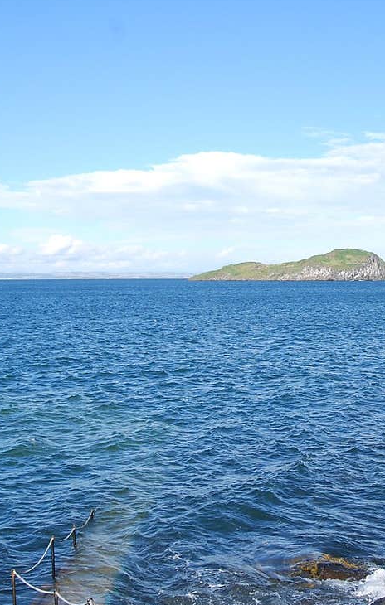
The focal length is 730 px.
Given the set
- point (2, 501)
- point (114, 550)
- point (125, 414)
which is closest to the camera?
point (114, 550)

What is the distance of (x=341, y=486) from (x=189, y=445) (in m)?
7.87

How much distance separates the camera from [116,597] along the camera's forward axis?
16907 mm

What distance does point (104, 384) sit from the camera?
4549 centimetres

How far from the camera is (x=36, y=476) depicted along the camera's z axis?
26019 mm

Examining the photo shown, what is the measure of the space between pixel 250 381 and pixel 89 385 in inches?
406

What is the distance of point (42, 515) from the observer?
22313 mm

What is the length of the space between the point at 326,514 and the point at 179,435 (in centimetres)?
1130

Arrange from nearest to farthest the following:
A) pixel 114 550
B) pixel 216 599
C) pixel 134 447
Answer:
pixel 216 599 < pixel 114 550 < pixel 134 447

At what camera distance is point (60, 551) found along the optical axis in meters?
19.6

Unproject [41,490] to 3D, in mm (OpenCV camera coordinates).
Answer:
(-5026, 6342, 24608)

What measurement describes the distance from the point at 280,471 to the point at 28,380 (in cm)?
2383

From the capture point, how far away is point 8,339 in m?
72.5

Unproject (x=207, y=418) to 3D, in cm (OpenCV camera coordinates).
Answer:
(77, 581, 3584)

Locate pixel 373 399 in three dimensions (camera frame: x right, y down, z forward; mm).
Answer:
(10199, 5534, 40281)

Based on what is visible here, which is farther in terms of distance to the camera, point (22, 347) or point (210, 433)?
point (22, 347)

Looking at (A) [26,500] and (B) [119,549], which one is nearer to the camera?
(B) [119,549]

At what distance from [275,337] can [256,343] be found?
6.12m

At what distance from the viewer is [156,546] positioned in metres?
20.0

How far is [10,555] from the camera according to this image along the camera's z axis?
764 inches

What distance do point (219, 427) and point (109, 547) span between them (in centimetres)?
1460

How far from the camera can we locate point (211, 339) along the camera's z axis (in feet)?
248

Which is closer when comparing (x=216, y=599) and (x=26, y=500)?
(x=216, y=599)
